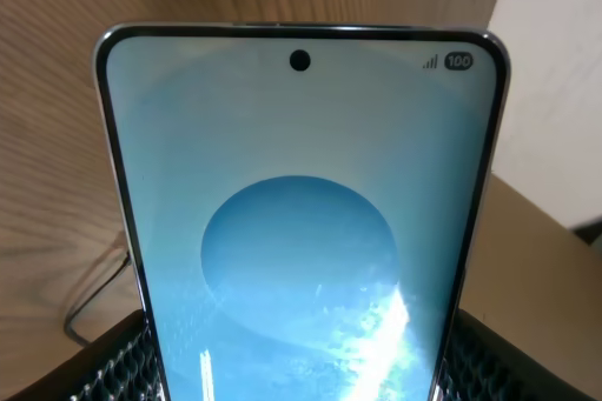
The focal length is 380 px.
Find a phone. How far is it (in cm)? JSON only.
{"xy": [301, 134], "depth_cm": 7.2}
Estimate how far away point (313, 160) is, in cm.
7.4
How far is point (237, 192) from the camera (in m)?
0.075
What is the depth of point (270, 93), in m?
0.069
